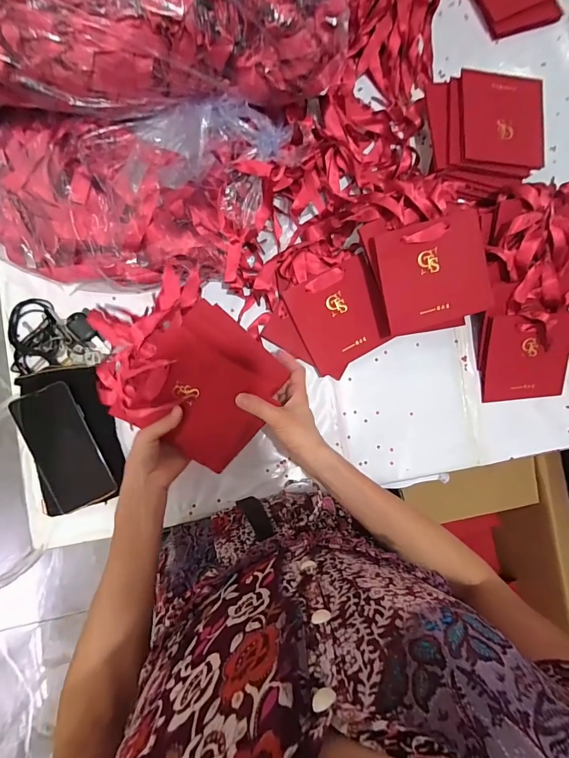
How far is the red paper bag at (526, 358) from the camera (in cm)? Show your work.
Edge pixels: (511, 315), (511, 400)
Physical size parallel to the image plane ~ 13.9 cm
Apparent size = 400 - 315 = 85 px
Focal length ~ 370 px
Depth = focal length * physical size / apparent size = 370 * 13.9 / 85 = 60.5 cm
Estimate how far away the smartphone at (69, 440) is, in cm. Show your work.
Edge pixels: (38, 390), (88, 505)
Physical size parallel to the image plane ~ 17.1 cm
Apparent size = sqrt((88 - 38)**2 + (505 - 390)**2) = 125 px
Depth = focal length * physical size / apparent size = 370 * 17.1 / 125 = 50.6 cm
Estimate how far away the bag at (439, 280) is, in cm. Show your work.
Edge pixels: (422, 223), (445, 327)
Physical size parallel to the image plane ~ 15.2 cm
Apparent size = sqrt((445 - 422)**2 + (327 - 223)**2) = 107 px
Depth = focal length * physical size / apparent size = 370 * 15.2 / 107 = 52.6 cm
